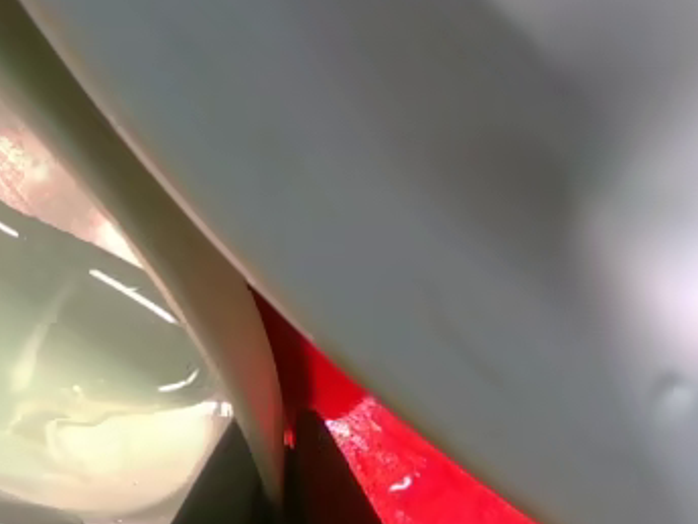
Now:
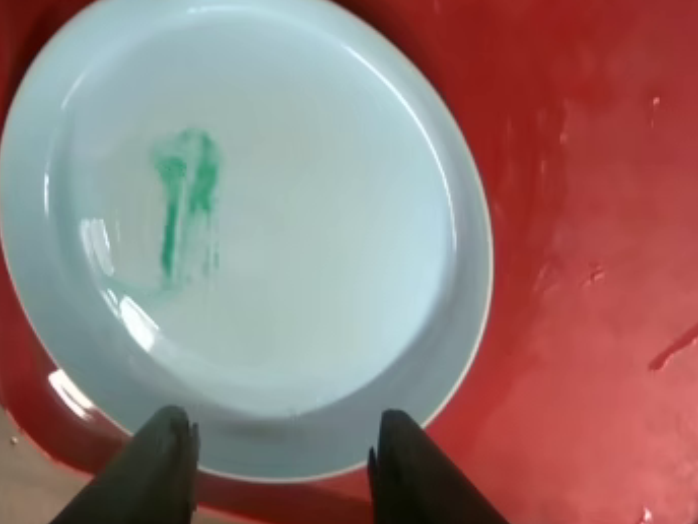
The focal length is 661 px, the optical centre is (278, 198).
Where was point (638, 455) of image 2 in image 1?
out of view
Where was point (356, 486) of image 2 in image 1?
out of view
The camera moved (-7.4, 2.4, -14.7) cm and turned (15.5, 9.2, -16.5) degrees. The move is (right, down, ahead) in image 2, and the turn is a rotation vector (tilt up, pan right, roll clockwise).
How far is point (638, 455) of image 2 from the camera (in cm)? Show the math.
Same point in image 1: out of view, so can't triangulate
Depth by eye ~ 22.3 cm
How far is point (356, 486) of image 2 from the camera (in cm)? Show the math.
Same point in image 1: out of view, so can't triangulate
Depth by eye ~ 26.2 cm
